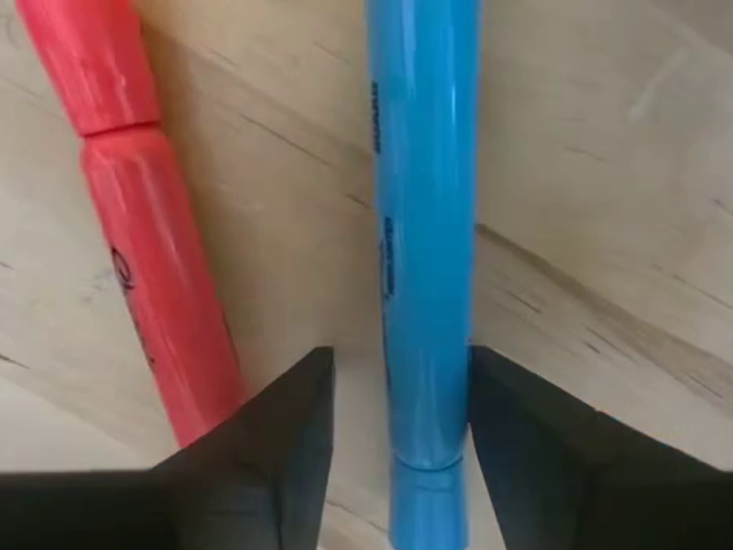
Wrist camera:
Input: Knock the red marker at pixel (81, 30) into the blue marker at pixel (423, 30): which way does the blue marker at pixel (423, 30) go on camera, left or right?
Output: Right
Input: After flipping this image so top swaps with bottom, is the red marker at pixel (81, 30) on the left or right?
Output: Left
